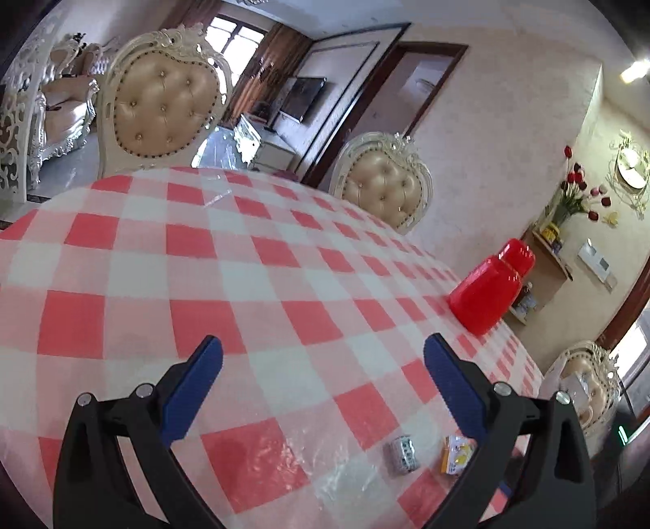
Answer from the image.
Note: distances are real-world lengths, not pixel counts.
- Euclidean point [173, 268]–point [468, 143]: 154.1 centimeters.
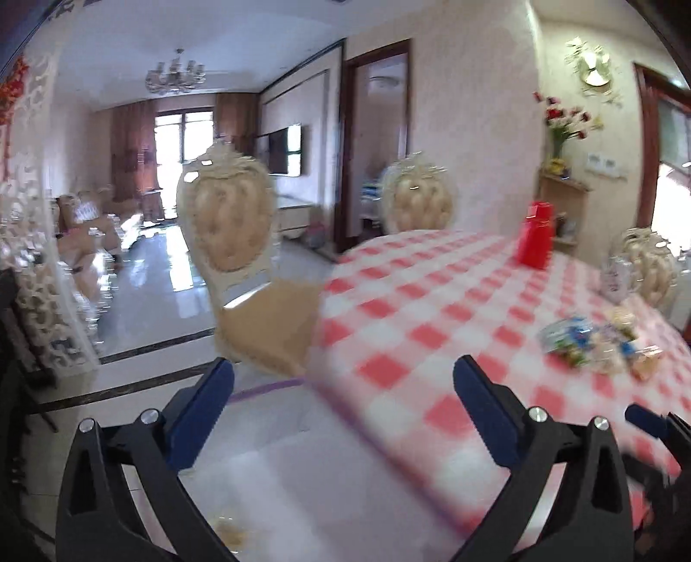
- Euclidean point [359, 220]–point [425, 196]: 167.6 centimeters.
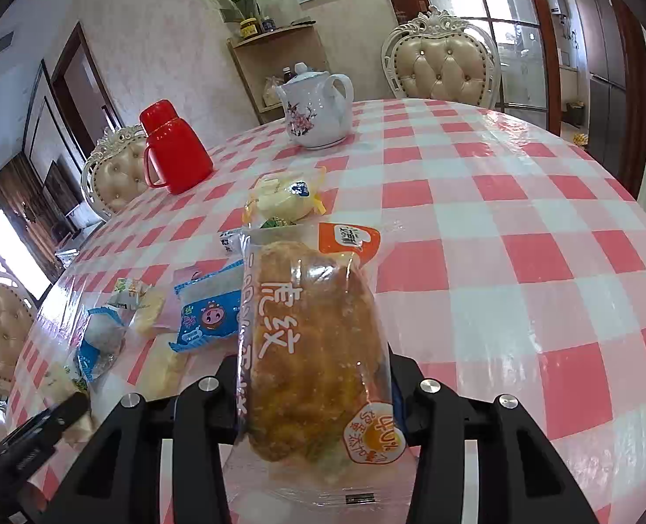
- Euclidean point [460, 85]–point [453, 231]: 101.2 centimeters.
